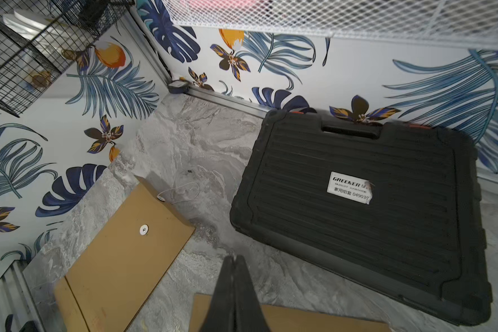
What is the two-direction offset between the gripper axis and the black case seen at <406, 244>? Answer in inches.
Shift 9.9 in to the right and 5.6 in down.
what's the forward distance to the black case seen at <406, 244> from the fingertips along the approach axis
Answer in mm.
The black case seen at <406, 244>: 138 mm.
